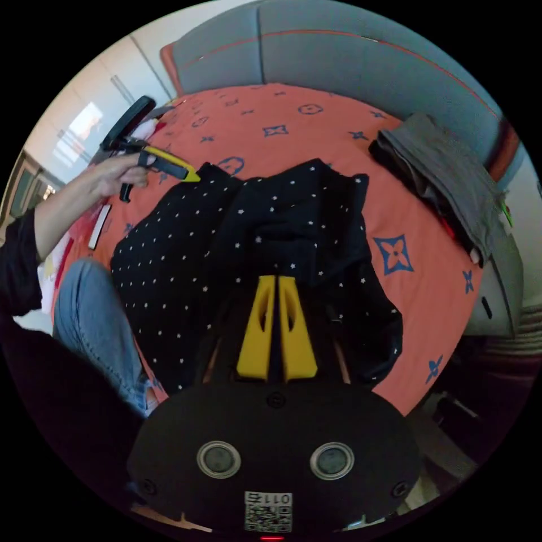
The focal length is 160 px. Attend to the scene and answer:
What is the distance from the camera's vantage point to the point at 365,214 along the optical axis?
0.21m

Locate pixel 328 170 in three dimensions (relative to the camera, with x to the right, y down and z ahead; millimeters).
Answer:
(98, -178, 220)

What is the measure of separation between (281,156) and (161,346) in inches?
15.86

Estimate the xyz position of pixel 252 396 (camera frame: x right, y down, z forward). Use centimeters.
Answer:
(-0.6, 4.1, 4.5)

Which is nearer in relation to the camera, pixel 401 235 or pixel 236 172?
pixel 401 235

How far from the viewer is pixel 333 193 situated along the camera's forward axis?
0.680 ft

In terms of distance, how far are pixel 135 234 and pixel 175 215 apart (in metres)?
0.11

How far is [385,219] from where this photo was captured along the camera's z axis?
0.20 meters

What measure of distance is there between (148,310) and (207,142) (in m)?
0.45

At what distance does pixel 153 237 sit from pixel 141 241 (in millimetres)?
36

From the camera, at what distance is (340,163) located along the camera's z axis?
0.24m

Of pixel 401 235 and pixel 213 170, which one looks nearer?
pixel 401 235

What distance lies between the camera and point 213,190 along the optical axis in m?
0.25

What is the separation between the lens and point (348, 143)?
24.8cm

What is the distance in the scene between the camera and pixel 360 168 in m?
0.23

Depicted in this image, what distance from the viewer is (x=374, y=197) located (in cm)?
21.4

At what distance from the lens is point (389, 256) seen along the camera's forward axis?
19.0 cm

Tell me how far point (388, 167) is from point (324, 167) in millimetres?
143

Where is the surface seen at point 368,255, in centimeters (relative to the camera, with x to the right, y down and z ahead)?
(12.7, -2.7, 18.0)

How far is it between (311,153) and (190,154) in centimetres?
32.5
